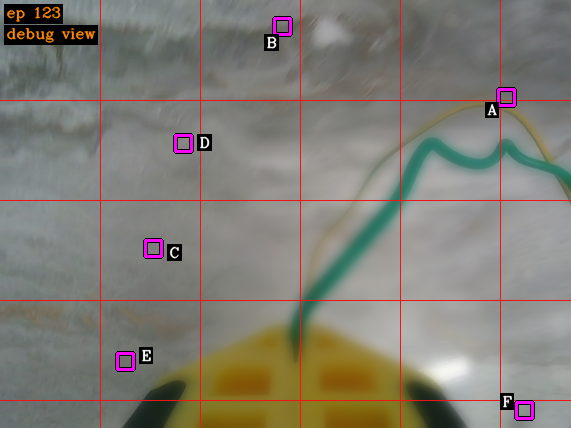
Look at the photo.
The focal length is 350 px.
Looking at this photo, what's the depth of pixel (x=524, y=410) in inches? 6.5
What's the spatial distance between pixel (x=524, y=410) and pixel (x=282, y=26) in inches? 8.9
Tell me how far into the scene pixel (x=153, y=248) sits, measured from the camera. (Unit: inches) 6.0
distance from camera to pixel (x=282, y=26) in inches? 7.2
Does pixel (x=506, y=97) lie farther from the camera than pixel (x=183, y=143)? yes
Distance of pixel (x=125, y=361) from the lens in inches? 5.6
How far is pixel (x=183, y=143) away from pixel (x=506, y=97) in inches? 7.1
